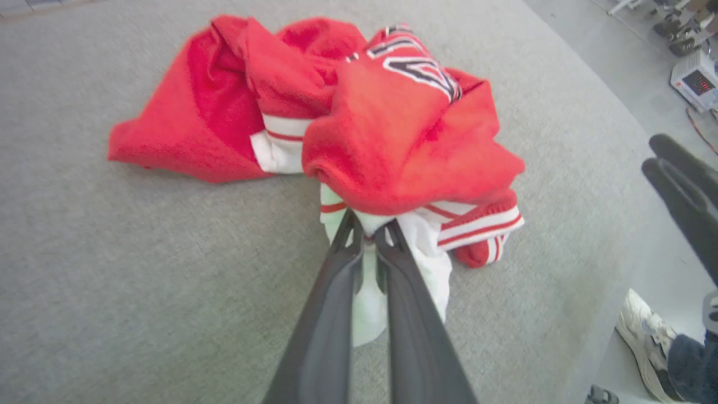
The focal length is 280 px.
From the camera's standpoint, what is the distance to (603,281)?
220 mm

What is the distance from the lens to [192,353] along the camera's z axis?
12.7 cm

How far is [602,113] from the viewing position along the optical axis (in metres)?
0.337

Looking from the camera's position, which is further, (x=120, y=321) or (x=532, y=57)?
(x=532, y=57)

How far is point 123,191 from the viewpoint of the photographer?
14.4 centimetres

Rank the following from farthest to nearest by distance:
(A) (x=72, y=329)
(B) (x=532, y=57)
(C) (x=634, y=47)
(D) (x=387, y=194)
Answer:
(C) (x=634, y=47), (B) (x=532, y=57), (A) (x=72, y=329), (D) (x=387, y=194)

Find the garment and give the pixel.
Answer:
[392,139]

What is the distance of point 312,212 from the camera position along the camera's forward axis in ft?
0.563

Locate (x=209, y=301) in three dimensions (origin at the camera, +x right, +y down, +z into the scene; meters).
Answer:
(-0.074, 0.055, 0.137)

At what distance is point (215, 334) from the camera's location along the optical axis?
0.132m

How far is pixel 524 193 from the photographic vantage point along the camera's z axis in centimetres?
23.6

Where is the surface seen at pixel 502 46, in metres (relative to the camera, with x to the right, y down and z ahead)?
(0.182, -0.182, 0.337)

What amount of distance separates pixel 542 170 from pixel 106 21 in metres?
0.379

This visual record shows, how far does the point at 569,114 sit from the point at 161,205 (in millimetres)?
404

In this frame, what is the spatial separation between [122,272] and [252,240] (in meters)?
0.062

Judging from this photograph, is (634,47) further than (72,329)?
Yes

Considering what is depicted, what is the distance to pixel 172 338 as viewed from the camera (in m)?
0.126

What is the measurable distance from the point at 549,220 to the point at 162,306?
28.0 cm
